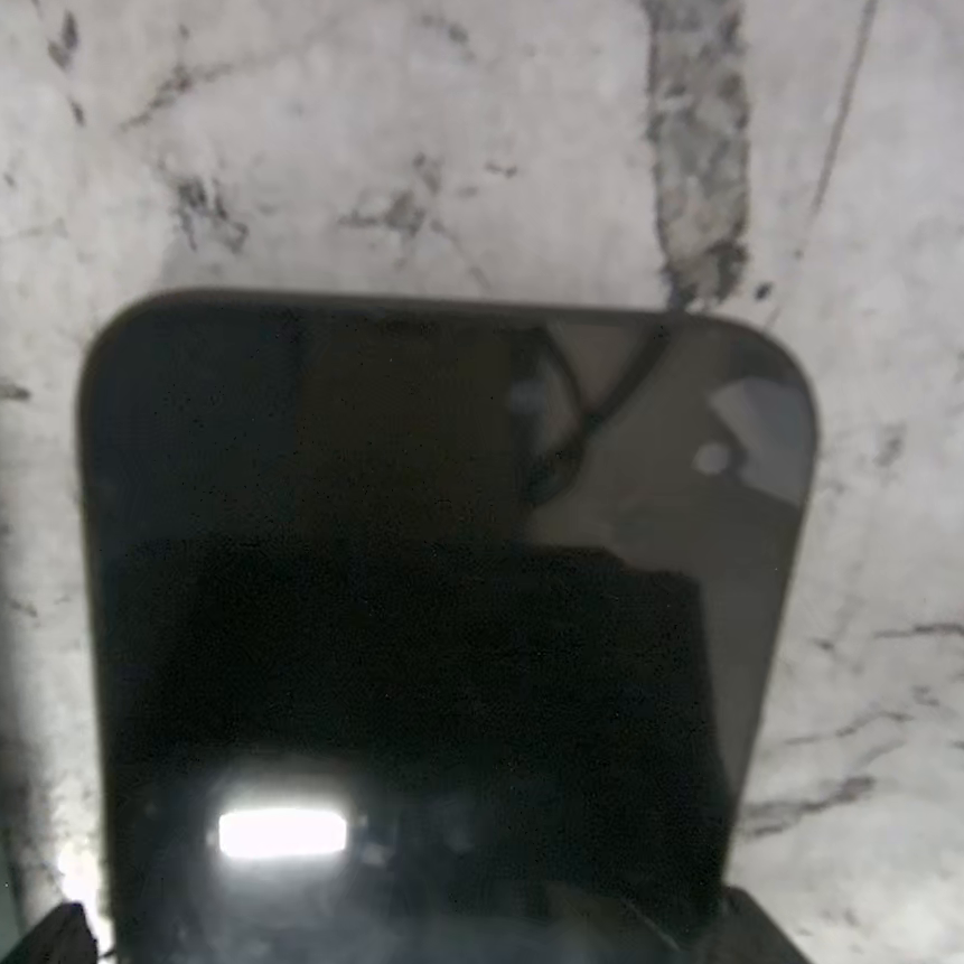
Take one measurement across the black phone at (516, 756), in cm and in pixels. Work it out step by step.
Physical size ≈ 7.1 cm
Endpoints: (103, 756), (748, 756)
Apparent size = 748 - 103 = 645 px
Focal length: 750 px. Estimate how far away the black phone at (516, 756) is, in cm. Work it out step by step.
Depth = focal length · physical size / apparent size = 750 · 7.1 / 645 = 8.3 cm
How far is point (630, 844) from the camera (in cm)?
8.5
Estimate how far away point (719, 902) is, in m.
0.087
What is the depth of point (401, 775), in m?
0.084
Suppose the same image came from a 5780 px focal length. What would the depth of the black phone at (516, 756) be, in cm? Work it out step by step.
Depth = focal length · physical size / apparent size = 5780 · 7.1 / 645 = 63.6 cm
